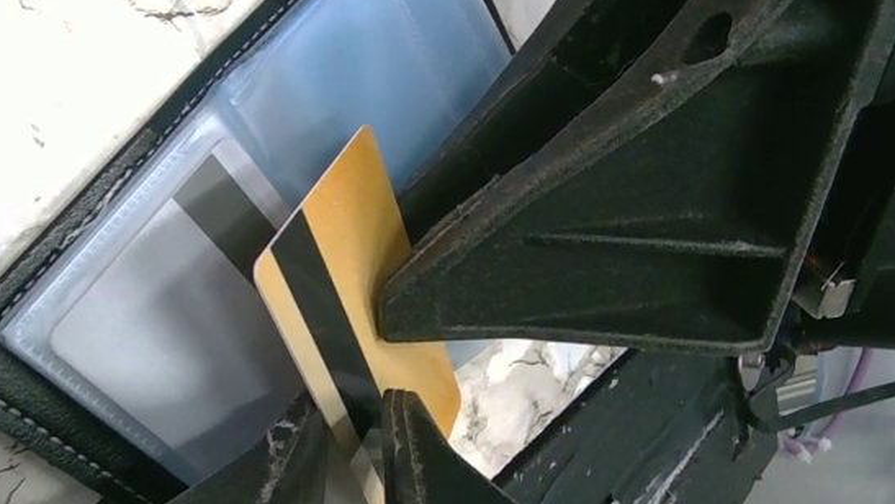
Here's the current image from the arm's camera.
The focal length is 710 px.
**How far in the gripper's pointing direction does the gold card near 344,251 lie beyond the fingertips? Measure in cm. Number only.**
1.9

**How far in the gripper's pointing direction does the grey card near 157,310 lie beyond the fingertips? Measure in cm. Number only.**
1.0

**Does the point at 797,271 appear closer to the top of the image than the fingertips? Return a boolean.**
true

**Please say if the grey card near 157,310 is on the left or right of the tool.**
left

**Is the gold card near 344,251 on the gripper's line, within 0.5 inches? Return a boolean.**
false

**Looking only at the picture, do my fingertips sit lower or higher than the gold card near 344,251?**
lower

